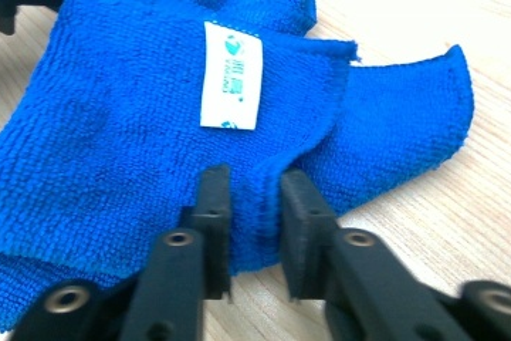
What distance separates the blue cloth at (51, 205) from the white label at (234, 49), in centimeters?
6.9 cm
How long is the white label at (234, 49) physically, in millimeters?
30 mm
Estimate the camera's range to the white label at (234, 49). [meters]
0.096 m
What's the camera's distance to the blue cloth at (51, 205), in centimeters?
7.8 cm
